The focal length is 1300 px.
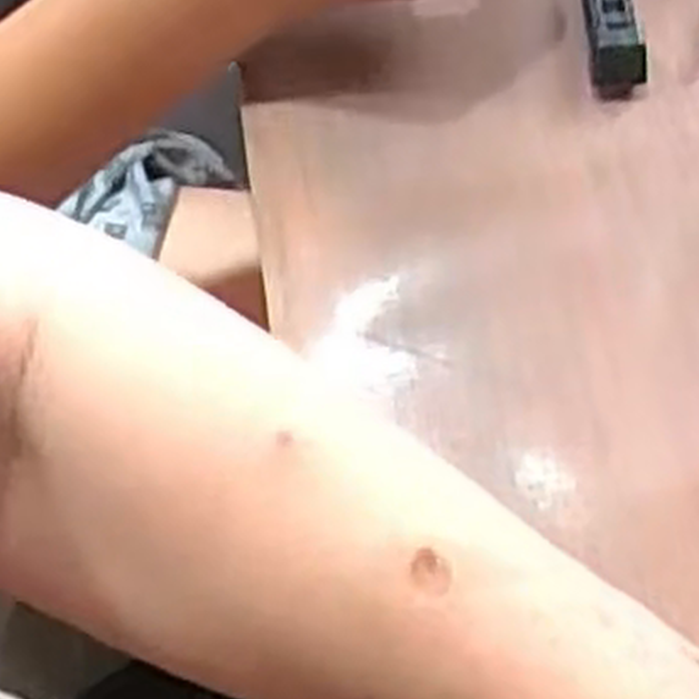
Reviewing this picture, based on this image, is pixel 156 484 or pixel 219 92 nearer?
pixel 156 484

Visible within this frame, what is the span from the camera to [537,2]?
46.8 cm

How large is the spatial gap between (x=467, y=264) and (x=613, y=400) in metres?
0.066

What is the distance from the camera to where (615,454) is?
0.383 metres

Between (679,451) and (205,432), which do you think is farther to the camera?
(679,451)

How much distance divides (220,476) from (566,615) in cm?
7.8

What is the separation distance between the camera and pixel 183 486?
0.256 meters

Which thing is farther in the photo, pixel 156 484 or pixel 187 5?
pixel 187 5

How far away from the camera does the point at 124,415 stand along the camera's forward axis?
0.255 meters

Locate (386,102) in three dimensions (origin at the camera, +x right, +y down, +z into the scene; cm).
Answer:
(1.3, -8.7, 45.4)

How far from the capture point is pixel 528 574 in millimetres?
271

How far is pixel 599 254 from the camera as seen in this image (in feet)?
1.367

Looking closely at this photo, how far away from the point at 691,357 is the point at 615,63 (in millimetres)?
113

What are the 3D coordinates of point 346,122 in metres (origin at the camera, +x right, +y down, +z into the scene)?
(-0.001, -0.079, 0.450)

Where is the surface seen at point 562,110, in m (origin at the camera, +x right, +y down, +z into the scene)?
(0.074, -0.082, 0.443)

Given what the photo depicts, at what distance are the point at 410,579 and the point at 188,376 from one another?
6.0cm

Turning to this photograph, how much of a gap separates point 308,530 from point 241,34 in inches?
9.07

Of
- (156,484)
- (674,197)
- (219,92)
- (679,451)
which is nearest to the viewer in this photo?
(156,484)

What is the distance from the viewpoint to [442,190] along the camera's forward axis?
43.3 centimetres

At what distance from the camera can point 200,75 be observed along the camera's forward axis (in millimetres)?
453

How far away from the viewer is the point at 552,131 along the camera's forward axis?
44.0 cm

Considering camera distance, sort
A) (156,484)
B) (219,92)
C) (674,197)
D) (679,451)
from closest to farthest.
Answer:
1. (156,484)
2. (679,451)
3. (674,197)
4. (219,92)

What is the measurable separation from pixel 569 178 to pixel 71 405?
0.227 meters
